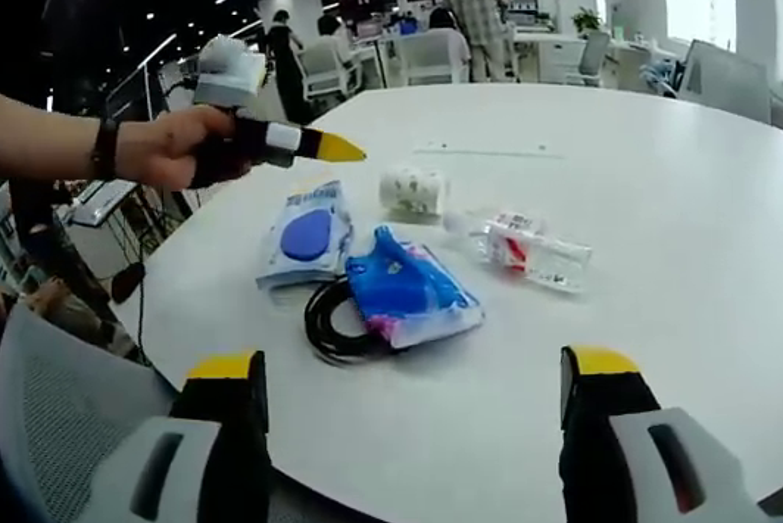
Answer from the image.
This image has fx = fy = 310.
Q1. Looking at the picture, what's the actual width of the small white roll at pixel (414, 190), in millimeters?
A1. 57

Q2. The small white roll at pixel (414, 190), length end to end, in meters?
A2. 0.09

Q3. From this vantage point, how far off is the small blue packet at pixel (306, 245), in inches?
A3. 16

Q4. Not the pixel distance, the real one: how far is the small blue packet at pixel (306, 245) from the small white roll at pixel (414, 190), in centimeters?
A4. 16

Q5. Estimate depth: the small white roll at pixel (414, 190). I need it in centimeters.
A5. 40

